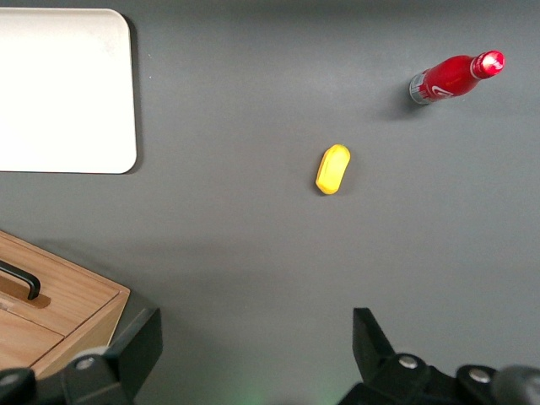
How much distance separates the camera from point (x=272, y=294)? ~609mm
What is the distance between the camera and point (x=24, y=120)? ~563mm
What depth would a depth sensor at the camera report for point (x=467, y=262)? ~588mm
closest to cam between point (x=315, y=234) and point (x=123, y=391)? Point (x=123, y=391)
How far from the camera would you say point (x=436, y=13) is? ~515mm
